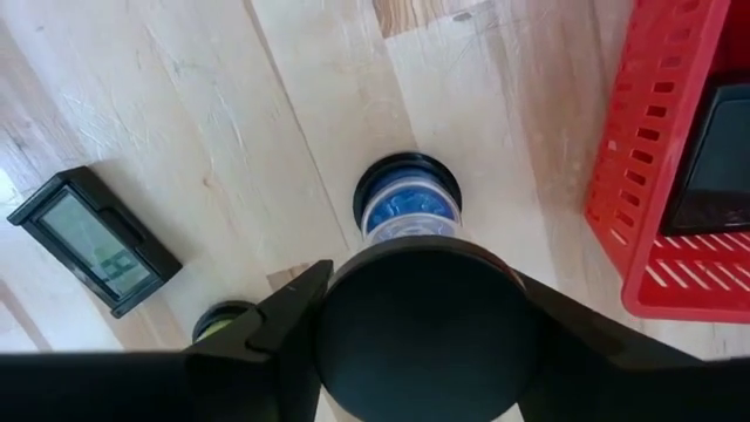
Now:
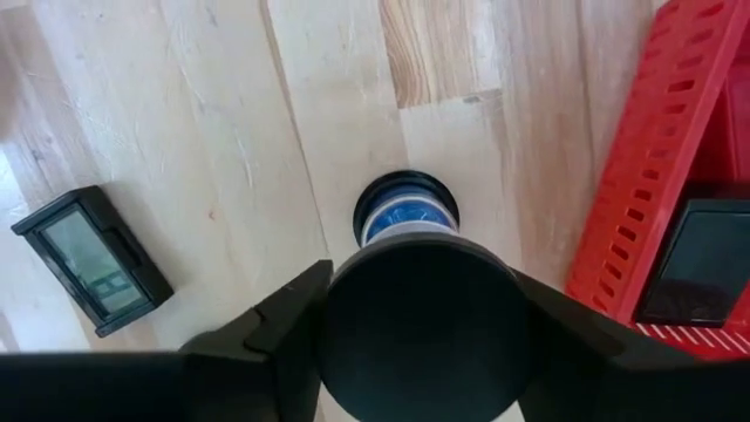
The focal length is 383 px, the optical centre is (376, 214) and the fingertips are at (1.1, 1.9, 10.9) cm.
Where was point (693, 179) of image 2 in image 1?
[718, 71]
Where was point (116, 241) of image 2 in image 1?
[114, 220]
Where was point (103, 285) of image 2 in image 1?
[110, 266]
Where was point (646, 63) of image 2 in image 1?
out of view
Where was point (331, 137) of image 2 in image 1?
[316, 81]
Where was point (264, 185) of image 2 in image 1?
[255, 144]
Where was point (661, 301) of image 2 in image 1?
[689, 213]
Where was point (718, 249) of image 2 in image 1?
out of view
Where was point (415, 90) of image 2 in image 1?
[399, 14]
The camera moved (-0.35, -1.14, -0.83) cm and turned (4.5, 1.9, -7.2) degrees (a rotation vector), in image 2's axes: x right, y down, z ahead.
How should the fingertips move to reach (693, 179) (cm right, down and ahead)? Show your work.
Match in image 1: (718, 71)
Lens distortion: small
With the camera's turn undone = (718, 71) rotated by (-4.5, -1.9, 7.2) degrees = (702, 148)
Disparity in y = 148 - 179 = -31 px
Pixels from centre = 148 - 214 = -66 px
Depth = (focal length · move down - pixels from centre · move ahead) / disparity = (383 · (-1.14) - (-66) · (-0.83)) / (-31) = (-436.62 - 54.78) / (-31) = -491.4 / (-31) = 15.9 cm
Right of the camera = (x - centre x) · depth / focal length = (693 - 376) · 15.9 / 383 = 13.2 cm
Down from the camera = (y - centre y) · depth / focal length = (179 - 214) · 15.9 / 383 = -1.5 cm
Offset = (right, down, depth) - fingertips = (13.2, -1.5, 15.9) - (1.1, 1.9, 10.9) = (12.1, -3.4, 5.0) cm
Would closing now pinch that exact spot? no
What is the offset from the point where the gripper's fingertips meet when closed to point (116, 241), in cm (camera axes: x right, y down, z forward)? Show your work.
Match in image 1: (114, 220)
Lens distortion: small
With the camera's turn undone = (114, 220) rotated by (-4.5, -1.9, 7.2) degrees = (94, 216)
Disparity in y = 216 - 241 = -25 px
Pixels from centre = 216 - 214 = 2 px
Depth = (focal length · move down - pixels from centre · move ahead) / disparity = (383 · (-1.14) - 2 · (-0.83)) / (-25) = (-436.62 - (-1.66)) / (-25) = -434.96 / (-25) = 17.4 cm
Right of the camera ≈ -12.0 cm
Down from the camera ≈ 1.3 cm
Offset = (right, down, depth) - fingertips = (-12.0, 1.3, 17.4) - (1.1, 1.9, 10.9) = (-13.1, -0.6, 6.5) cm
Would closing now pinch that exact spot? no
